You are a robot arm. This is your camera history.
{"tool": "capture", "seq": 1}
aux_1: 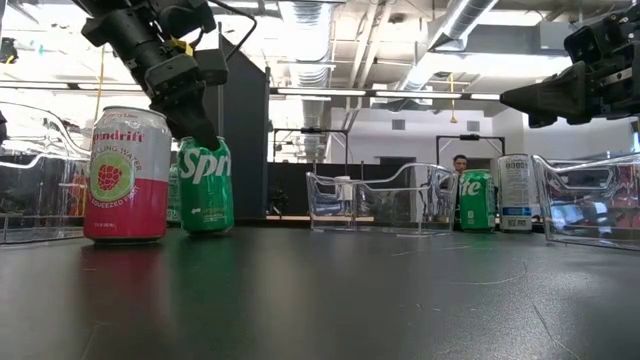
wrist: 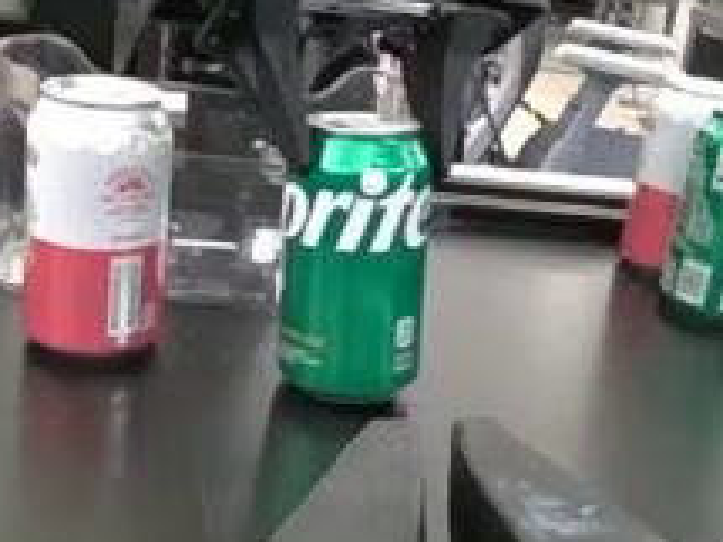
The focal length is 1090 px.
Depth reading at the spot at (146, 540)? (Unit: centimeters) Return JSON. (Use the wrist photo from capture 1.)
{"answer_cm": 38.3}

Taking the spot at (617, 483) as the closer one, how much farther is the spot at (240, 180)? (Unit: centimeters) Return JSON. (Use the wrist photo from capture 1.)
{"answer_cm": 10.5}

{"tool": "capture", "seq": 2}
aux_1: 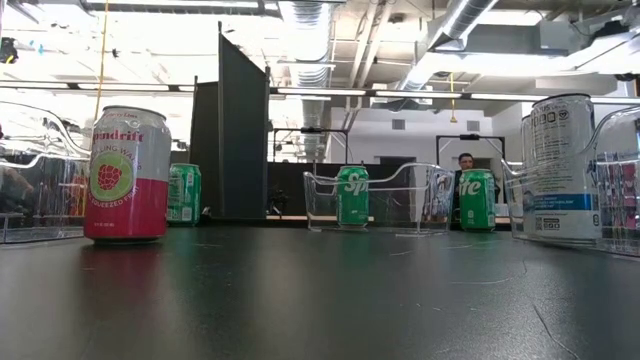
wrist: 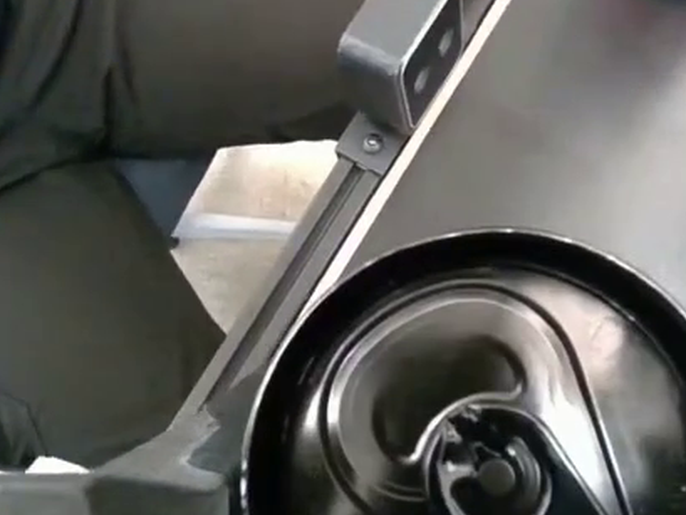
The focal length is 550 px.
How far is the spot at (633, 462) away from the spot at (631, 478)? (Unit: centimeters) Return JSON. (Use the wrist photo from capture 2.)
{"answer_cm": 0.2}

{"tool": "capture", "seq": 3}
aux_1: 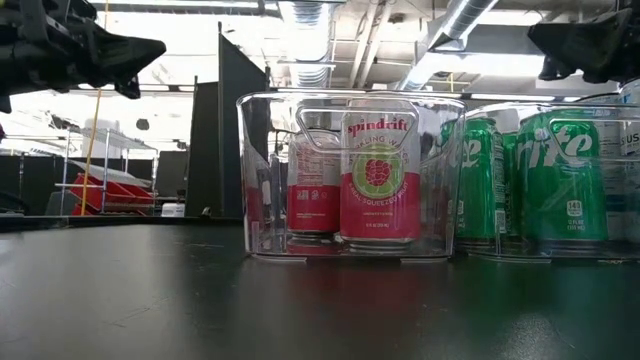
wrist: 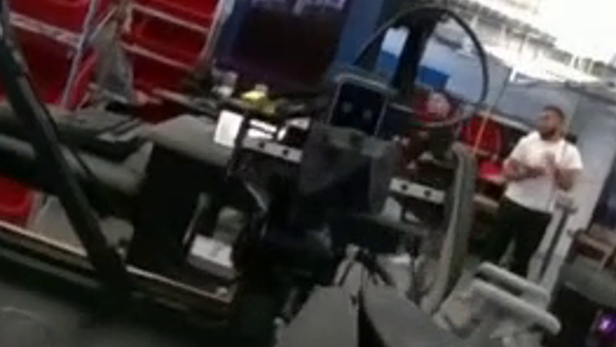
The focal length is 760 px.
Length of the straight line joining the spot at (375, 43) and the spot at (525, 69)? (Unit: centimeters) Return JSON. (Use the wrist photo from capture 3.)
{"answer_cm": 447.2}

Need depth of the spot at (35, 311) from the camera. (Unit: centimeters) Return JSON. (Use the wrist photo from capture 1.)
{"answer_cm": 51.0}

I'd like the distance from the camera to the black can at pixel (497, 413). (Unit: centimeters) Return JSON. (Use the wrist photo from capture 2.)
{"answer_cm": 6.8}

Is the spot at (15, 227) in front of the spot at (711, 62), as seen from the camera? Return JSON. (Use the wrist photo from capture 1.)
{"answer": true}

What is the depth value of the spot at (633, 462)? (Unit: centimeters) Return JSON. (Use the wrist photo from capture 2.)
{"answer_cm": 6.3}

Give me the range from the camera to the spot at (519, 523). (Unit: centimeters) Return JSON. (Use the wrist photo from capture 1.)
{"answer_cm": 8.0}

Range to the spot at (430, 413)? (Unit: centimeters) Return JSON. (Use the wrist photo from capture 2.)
{"answer_cm": 7.2}

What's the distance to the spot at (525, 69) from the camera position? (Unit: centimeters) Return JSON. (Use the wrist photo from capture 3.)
{"answer_cm": 531.0}

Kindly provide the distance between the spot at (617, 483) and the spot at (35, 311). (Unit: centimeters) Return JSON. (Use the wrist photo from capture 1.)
{"answer_cm": 27.4}

